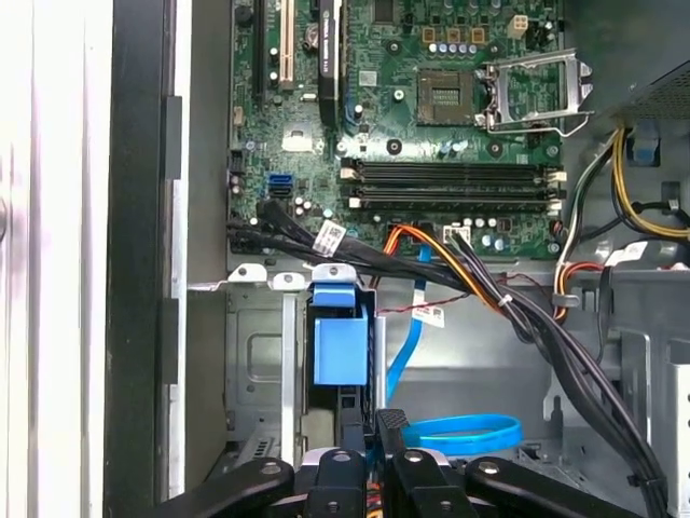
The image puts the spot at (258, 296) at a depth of 0.322 m.
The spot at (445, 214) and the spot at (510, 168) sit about 0.059 m from each other.
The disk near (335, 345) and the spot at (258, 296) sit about 0.164 m from each other.
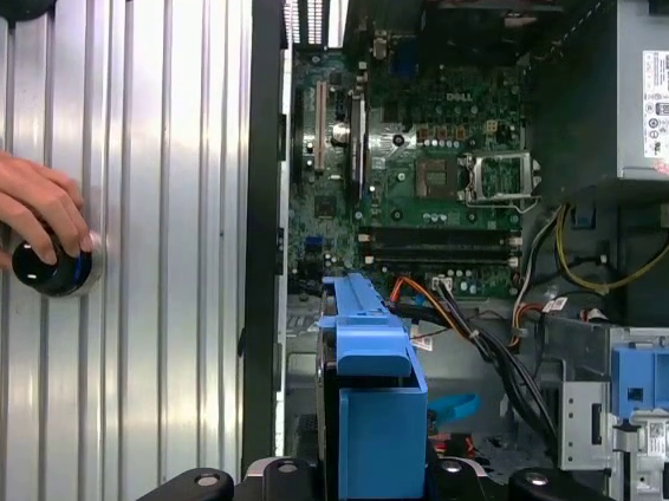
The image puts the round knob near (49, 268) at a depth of 0.422 m.
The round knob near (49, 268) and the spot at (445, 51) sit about 0.402 m from each other.
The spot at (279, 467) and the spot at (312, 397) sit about 0.369 m from each other.
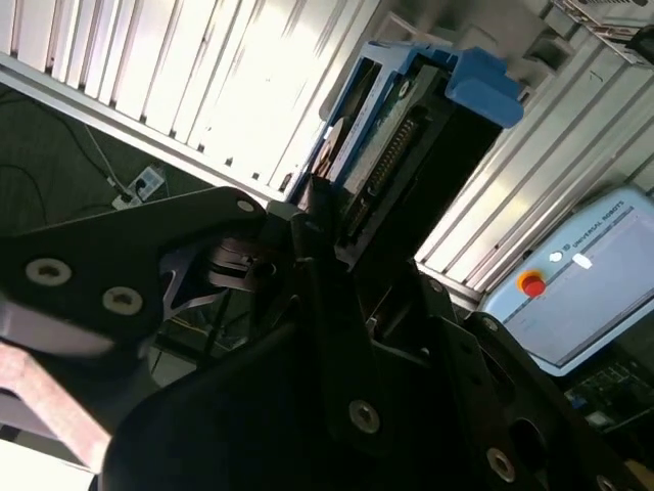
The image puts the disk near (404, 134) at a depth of 0.109 m.
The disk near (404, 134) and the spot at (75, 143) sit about 1.620 m from each other.
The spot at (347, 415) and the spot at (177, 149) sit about 0.538 m from each other.
